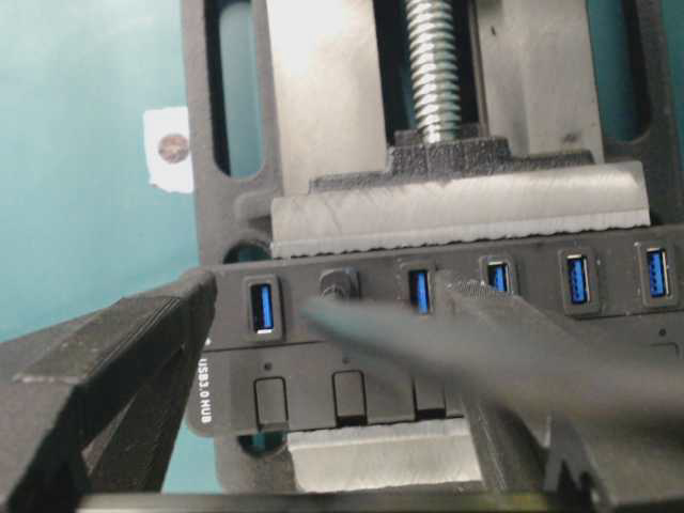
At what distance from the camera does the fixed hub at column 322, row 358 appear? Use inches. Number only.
7

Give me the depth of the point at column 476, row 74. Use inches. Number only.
9

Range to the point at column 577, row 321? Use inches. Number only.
7

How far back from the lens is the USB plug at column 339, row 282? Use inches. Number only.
7

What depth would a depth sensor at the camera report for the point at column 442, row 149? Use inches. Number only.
8

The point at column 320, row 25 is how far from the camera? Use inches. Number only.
8

